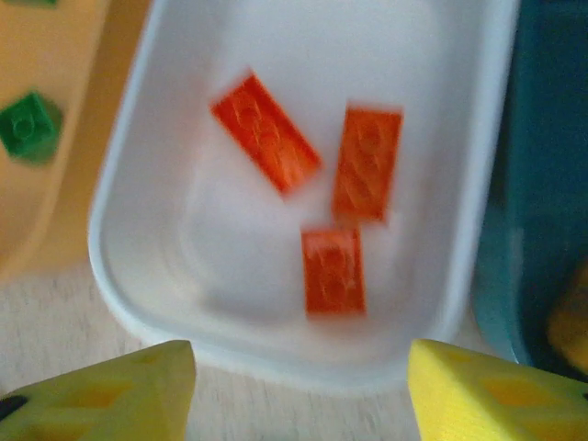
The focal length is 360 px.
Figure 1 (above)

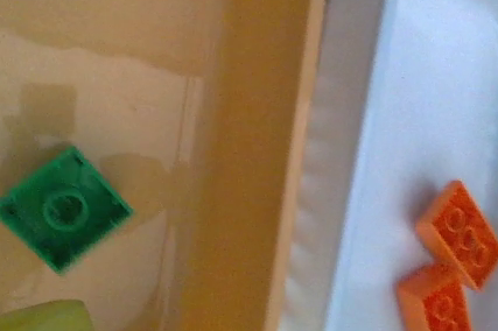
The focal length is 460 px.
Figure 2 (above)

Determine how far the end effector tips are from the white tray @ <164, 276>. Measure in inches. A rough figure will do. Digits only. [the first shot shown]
5

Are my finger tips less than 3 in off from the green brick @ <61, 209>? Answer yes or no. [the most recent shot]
no

